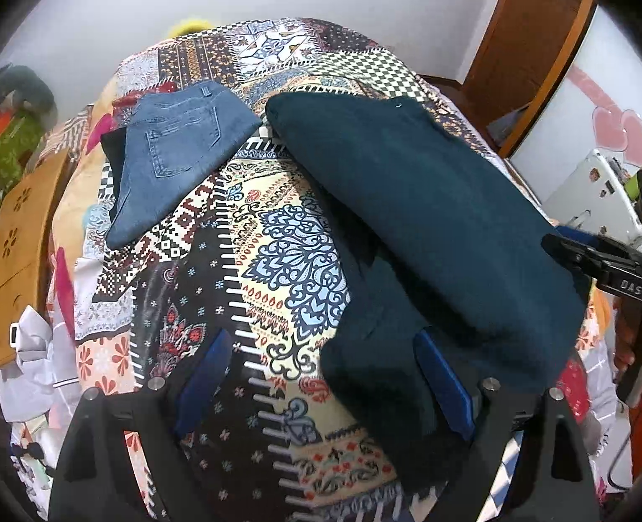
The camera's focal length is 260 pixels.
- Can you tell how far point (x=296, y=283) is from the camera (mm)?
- I'd say 156 millimetres.
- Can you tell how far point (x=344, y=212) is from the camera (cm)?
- That's 18.3 centimetres.
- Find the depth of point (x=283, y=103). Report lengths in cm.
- Its depth is about 22.1 centimetres.
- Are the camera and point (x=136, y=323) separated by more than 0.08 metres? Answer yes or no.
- yes
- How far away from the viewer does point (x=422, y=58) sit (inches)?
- I'd say 56.6 inches.
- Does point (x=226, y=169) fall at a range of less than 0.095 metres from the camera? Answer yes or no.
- no
